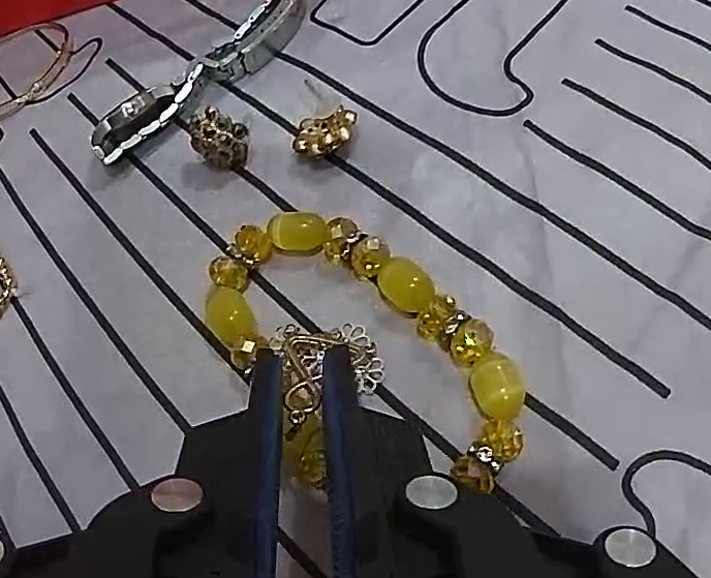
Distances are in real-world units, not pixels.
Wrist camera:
Operator: Can you measure the spot at pixel column 230, row 346 to the spot at pixel column 708, row 544?
Robot: 11 cm
Operator: Depth estimate for the spot at pixel column 161, row 343, please.
Robot: 15 cm
Operator: Guess how far the spot at pixel column 708, row 544 is from the lens.
Robot: 11 cm
Operator: Is the spot at pixel column 39, row 81 less than 50 cm from the camera?
Robot: yes
